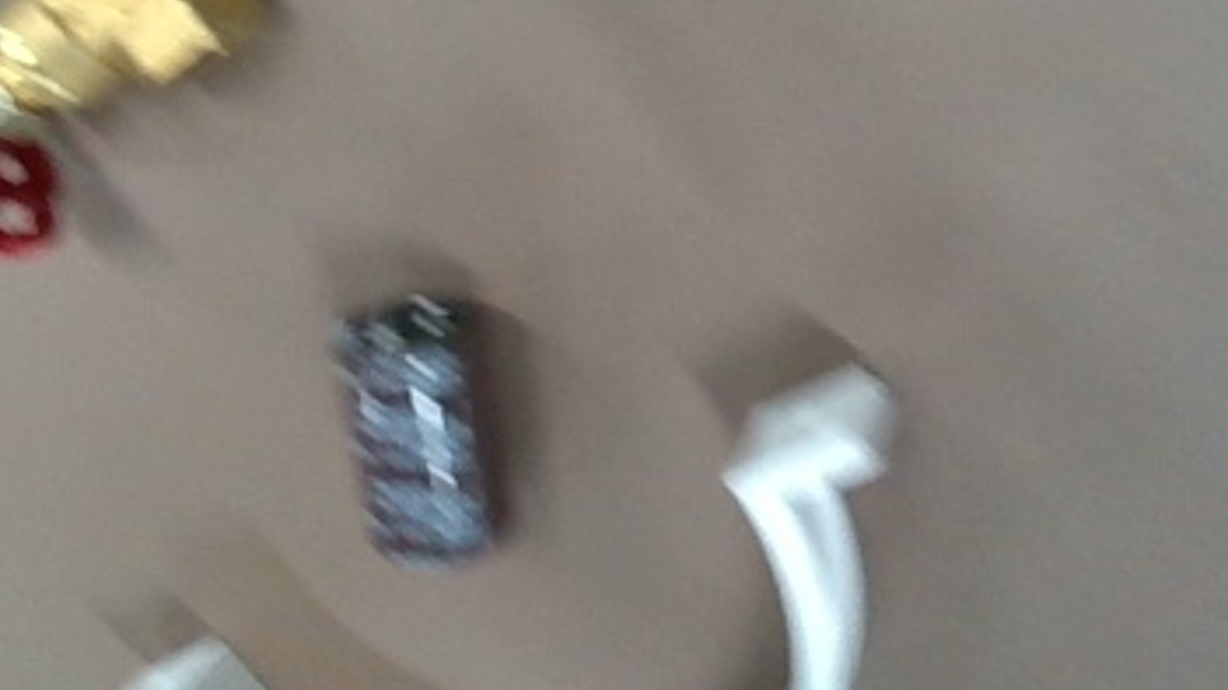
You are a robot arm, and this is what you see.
**Question:** Which side of centre would the dark electrolytic capacitor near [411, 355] appear on in a copy of this photo wrongly mirrored left-to-right twice, right or left?
**Answer:** Left.

**Question:** I want a half-size crop that excludes the dark electrolytic capacitor. Which half do I discard, right or left?
**Answer:** Left.

